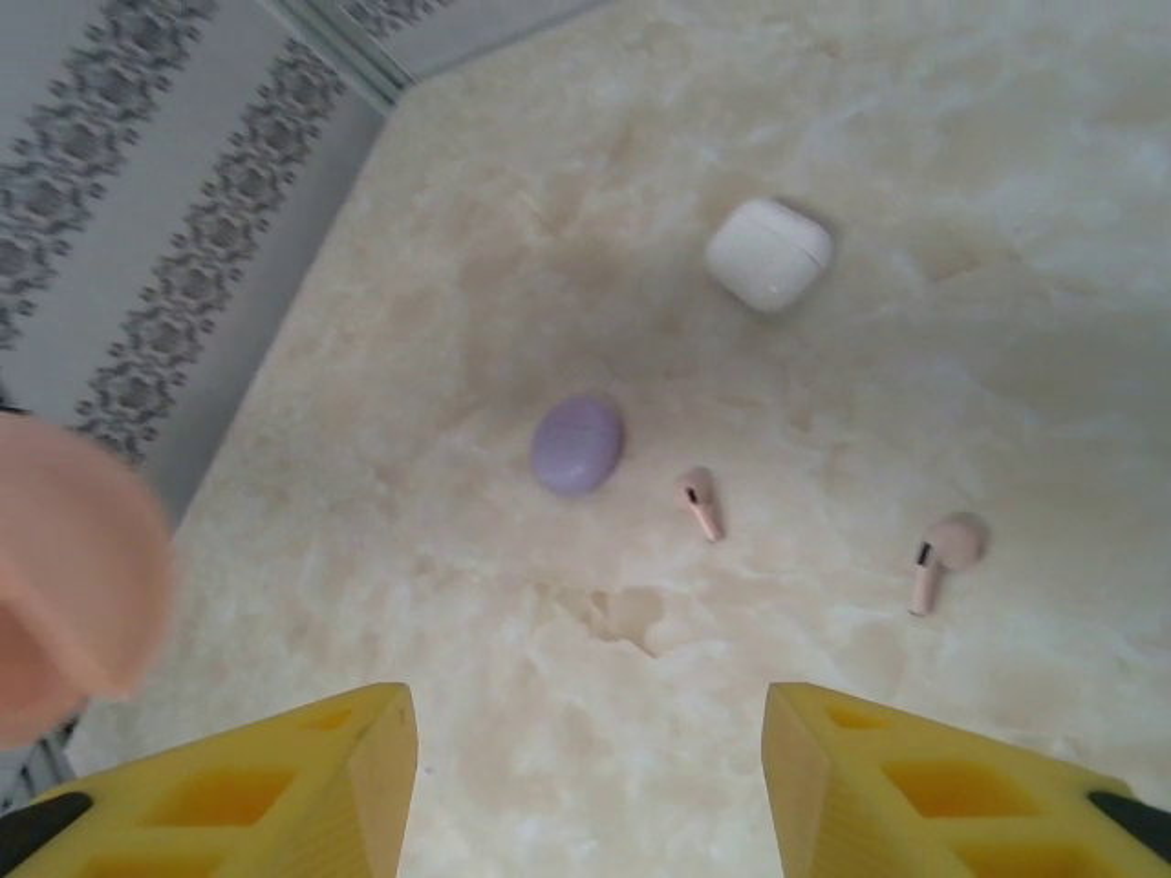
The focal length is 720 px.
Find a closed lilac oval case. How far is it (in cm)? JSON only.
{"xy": [579, 445], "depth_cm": 34.3}
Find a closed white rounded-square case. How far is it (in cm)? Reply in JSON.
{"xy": [769, 253], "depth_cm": 31.7}
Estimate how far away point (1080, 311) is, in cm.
24.4
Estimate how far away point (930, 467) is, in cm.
25.5
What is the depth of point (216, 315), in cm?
72.2
